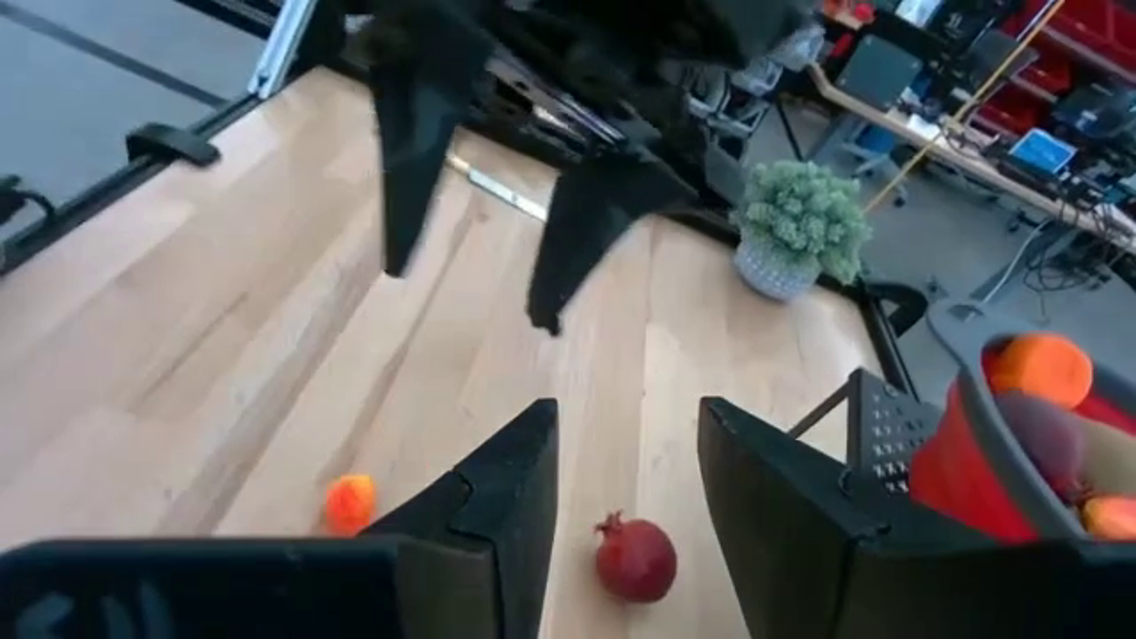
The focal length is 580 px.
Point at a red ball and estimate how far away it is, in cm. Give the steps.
Pixel: (634, 558)
Opposite edges: (636, 519), (636, 602)
Span in the image = 602 - 519 = 83 px
True span ≈ 4.6 cm
Distance from the camera = focal length × true span / span in the image = 580 × 4.6 / 83 = 32.1 cm
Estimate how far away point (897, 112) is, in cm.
210.7
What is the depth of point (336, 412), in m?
0.362
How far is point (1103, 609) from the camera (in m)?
0.035
